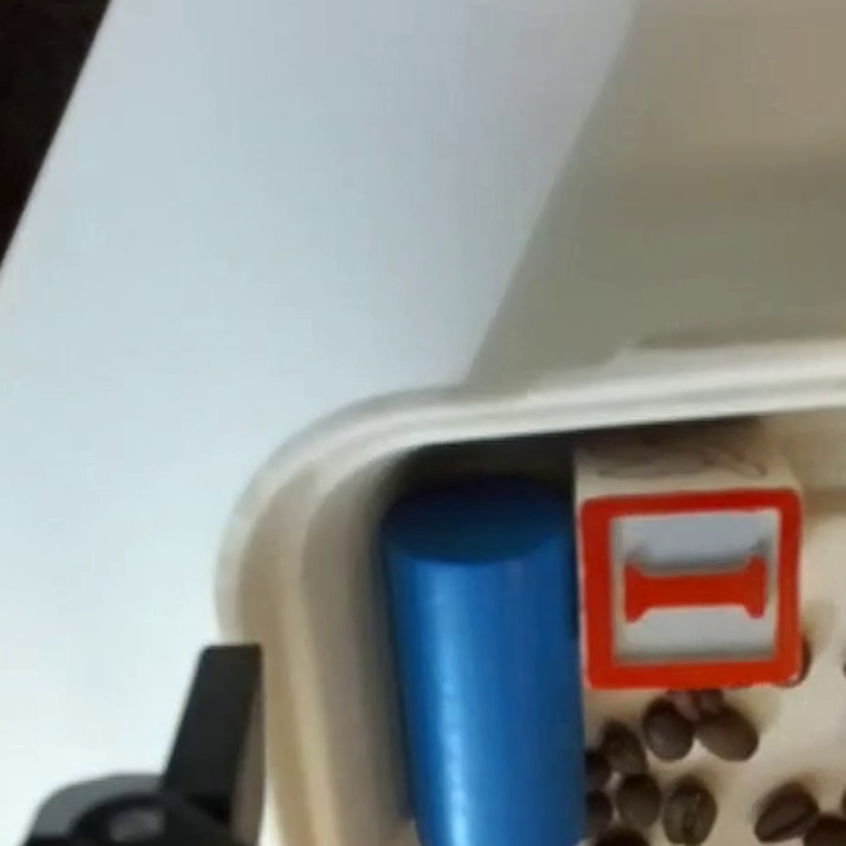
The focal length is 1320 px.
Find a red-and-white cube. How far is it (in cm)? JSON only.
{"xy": [686, 486], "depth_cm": 17.8}
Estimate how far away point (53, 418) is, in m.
0.220
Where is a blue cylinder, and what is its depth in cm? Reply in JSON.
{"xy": [477, 549], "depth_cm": 19.0}
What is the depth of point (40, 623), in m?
0.240
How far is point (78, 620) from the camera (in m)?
0.239
